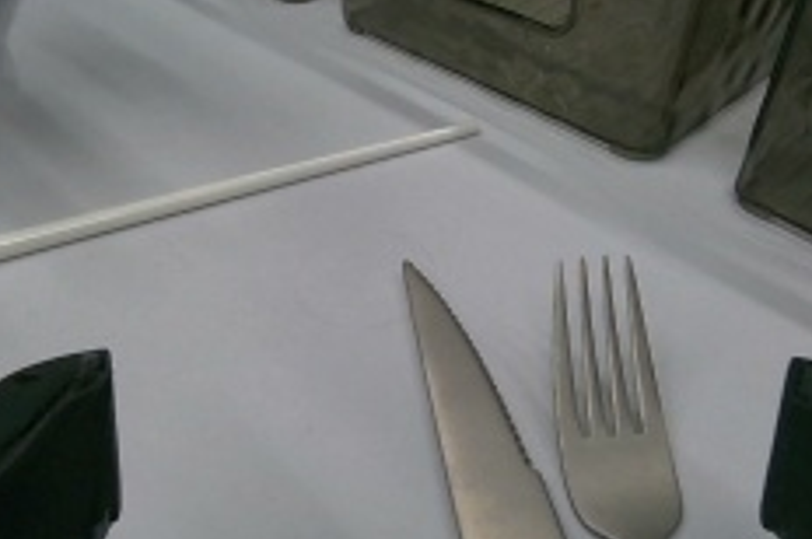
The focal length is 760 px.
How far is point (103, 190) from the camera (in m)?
0.251
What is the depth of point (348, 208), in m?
0.232
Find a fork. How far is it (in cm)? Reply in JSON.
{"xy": [607, 414], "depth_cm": 17.3}
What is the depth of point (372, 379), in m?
0.187
